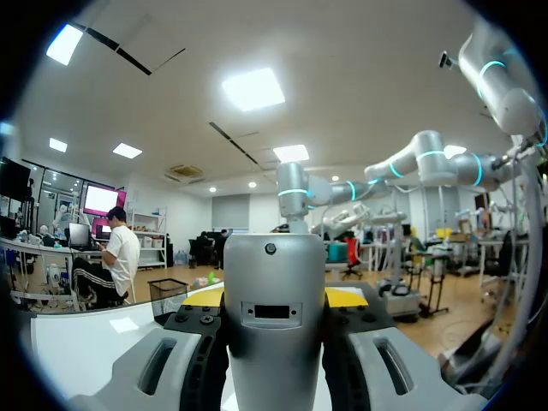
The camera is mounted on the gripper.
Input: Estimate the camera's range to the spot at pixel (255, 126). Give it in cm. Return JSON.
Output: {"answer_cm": 255.4}
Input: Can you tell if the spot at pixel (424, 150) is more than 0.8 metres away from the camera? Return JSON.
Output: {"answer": false}
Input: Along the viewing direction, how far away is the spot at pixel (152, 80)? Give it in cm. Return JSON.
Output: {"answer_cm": 129.8}
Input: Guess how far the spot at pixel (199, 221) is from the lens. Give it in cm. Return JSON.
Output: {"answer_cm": 582.5}
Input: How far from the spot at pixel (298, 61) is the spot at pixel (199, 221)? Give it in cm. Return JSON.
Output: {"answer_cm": 563.8}
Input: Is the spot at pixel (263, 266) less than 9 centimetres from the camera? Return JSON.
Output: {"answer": true}
